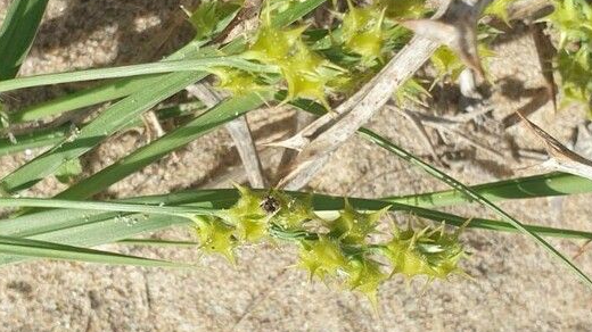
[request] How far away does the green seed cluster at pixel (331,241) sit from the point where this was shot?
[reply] 20.9 cm
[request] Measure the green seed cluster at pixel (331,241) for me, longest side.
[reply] 4.2 cm
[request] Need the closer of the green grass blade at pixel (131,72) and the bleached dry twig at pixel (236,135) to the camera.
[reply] the green grass blade
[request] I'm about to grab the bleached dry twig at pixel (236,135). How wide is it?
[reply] 0.4 cm
